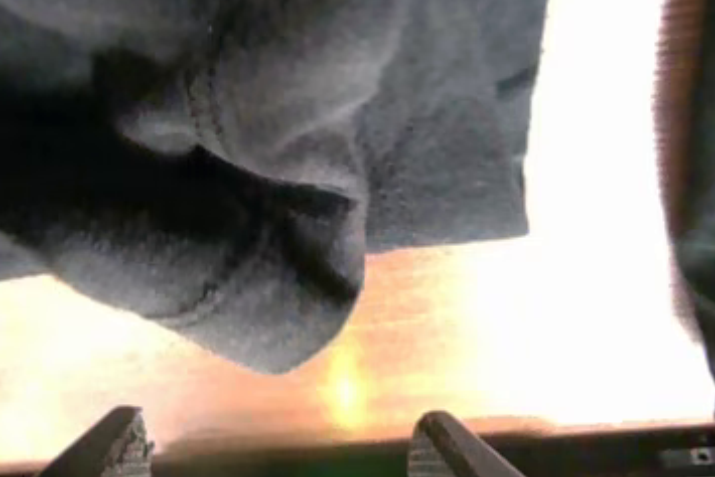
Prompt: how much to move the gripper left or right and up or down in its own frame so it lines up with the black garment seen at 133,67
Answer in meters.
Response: The alignment correction needed for the black garment seen at 133,67 in the gripper's frame is 0.021 meters to the left and 0.049 meters up.

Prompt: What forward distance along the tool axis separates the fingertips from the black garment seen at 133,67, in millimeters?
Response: About 25 millimeters, forward only.

